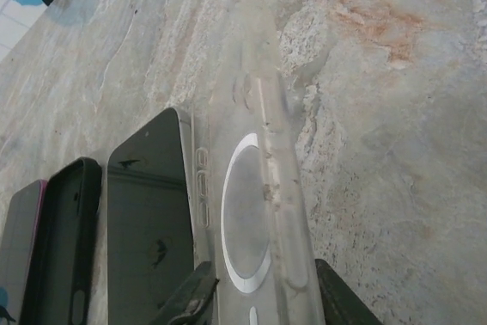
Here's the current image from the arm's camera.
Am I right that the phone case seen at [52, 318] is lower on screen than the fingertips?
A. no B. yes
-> B.
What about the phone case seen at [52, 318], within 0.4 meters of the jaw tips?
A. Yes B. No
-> A.
